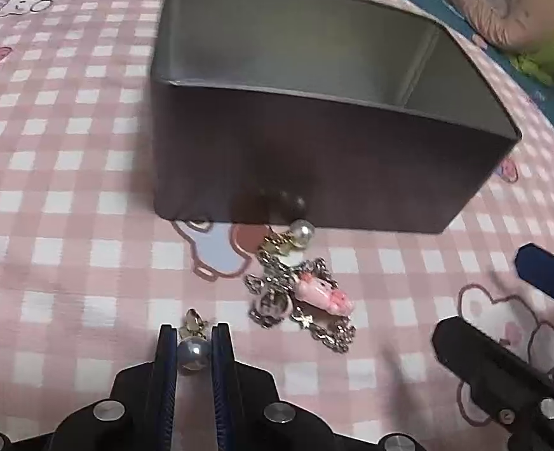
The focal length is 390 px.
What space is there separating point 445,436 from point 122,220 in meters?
0.16

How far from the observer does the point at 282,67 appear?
0.21 meters

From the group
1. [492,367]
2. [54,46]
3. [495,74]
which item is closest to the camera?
[492,367]

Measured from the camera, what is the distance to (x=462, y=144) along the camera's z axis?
0.14 meters

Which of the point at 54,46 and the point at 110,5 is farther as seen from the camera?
the point at 110,5

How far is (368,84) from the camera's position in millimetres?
223

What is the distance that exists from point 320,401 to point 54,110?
0.622 feet

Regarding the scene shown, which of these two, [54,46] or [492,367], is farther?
[54,46]

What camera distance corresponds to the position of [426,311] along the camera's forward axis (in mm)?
163

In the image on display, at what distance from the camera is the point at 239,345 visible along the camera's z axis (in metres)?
0.14

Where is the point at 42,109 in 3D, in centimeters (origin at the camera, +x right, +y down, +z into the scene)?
(-12.3, -6.5, 17.8)

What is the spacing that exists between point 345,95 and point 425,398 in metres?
0.17

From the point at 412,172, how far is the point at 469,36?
135.8 cm

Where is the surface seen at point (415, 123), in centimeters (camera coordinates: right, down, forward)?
(4.8, -3.4, 12.5)

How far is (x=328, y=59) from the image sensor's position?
0.673 feet

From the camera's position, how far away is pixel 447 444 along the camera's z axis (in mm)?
132

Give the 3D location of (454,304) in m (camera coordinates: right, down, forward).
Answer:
(0.085, 0.035, 0.169)

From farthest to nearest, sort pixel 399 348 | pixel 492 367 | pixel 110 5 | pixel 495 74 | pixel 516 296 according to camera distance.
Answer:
pixel 495 74
pixel 110 5
pixel 516 296
pixel 399 348
pixel 492 367

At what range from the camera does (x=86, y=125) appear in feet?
0.58

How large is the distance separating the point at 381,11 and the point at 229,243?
144 mm

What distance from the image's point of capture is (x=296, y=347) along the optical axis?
5.56 inches

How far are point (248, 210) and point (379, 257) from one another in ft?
0.21

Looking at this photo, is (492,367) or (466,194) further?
(466,194)
